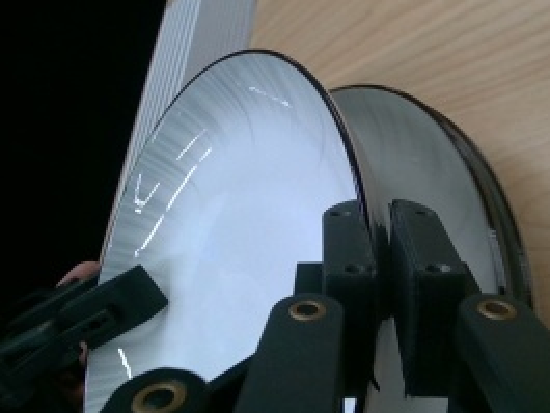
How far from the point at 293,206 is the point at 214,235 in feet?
0.17

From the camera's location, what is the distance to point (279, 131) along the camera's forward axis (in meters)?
0.18

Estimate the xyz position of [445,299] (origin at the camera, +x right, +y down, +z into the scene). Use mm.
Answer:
(29, 16, 72)

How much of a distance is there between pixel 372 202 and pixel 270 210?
0.275ft

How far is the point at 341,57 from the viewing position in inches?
9.78

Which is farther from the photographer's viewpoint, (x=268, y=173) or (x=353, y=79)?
(x=353, y=79)

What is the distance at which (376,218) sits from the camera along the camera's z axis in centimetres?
10.5

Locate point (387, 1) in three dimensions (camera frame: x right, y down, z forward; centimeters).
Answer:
(5.8, -10.6, 22.7)

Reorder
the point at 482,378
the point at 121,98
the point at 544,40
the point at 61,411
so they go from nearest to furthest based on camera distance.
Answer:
1. the point at 482,378
2. the point at 544,40
3. the point at 61,411
4. the point at 121,98

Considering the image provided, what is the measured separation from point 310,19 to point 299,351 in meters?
0.27

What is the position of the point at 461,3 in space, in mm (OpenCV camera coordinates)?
(78, -86, 181)

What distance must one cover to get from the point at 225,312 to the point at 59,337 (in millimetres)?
71

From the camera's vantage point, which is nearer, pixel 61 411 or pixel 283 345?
pixel 283 345

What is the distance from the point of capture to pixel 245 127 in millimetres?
198

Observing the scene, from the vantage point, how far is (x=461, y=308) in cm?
6.8

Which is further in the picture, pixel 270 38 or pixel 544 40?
pixel 270 38

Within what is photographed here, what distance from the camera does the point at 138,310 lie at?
210 mm

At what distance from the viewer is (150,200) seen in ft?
0.76

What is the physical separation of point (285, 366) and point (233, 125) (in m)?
0.15

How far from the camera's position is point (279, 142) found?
0.607 ft

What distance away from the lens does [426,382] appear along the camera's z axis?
7.5cm

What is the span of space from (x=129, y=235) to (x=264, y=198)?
8.5 cm

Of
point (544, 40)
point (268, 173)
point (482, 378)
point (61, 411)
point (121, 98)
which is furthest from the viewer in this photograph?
point (121, 98)
